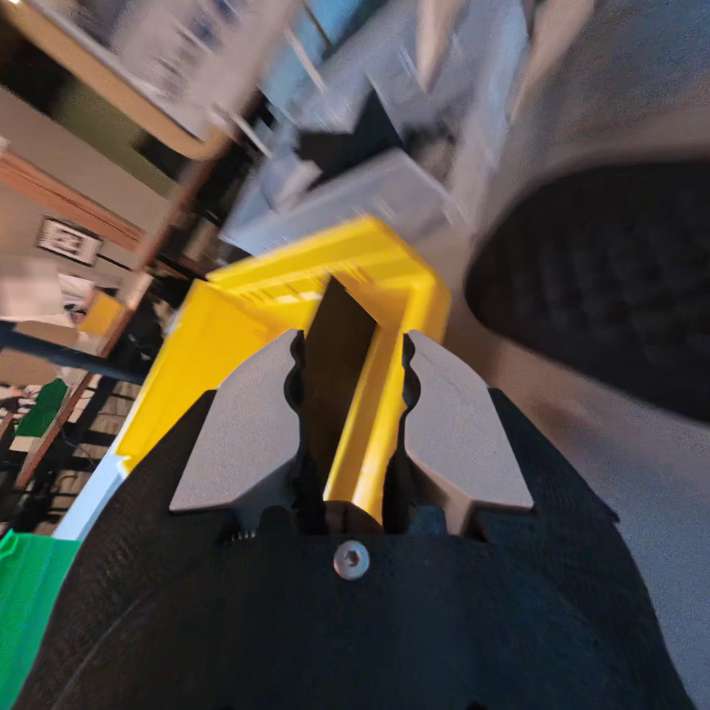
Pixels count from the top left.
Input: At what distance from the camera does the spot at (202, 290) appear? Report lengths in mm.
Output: 356 millimetres
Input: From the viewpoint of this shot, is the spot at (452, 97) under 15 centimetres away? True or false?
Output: False
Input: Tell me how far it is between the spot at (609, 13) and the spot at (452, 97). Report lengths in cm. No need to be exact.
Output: 13 centimetres
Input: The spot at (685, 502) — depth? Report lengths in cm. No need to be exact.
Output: 12 centimetres
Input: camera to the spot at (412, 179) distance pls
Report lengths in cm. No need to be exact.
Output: 19 centimetres
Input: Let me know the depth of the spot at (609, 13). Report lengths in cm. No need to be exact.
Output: 25 centimetres
